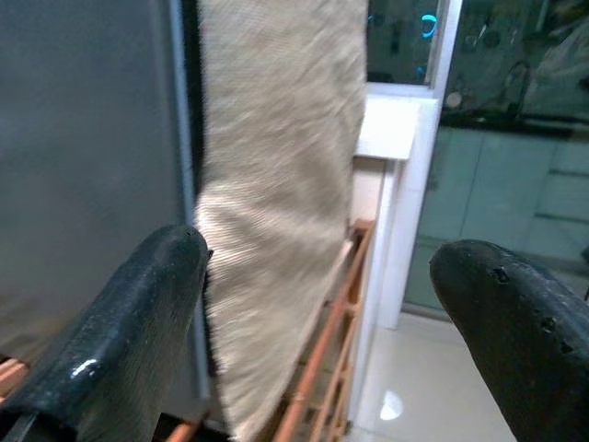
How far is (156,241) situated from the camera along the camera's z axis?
8.3 cm

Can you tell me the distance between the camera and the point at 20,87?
219mm

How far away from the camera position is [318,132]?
10.06 inches

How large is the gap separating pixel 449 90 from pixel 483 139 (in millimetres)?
173

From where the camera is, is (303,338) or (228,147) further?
(303,338)

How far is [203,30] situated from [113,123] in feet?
0.245

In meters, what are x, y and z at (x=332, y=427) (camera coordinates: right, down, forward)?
(0.083, 0.429, 0.784)

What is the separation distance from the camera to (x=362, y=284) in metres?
0.717

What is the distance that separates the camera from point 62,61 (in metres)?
0.206

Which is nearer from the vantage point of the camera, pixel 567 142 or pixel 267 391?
pixel 267 391

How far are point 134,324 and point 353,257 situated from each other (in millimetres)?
593

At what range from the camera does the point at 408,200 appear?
3.511 ft

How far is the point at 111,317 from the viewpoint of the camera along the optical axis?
0.200 ft

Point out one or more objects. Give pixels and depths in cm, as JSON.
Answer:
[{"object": "beige cloth", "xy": [276, 184], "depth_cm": 22.8}]

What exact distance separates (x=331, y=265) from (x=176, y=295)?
0.289 metres

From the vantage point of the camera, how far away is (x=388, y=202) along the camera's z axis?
68.9cm

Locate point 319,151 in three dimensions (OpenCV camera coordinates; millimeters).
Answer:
(19, -49, 264)

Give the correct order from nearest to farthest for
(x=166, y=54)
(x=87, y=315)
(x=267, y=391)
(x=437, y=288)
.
(x=87, y=315)
(x=437, y=288)
(x=166, y=54)
(x=267, y=391)
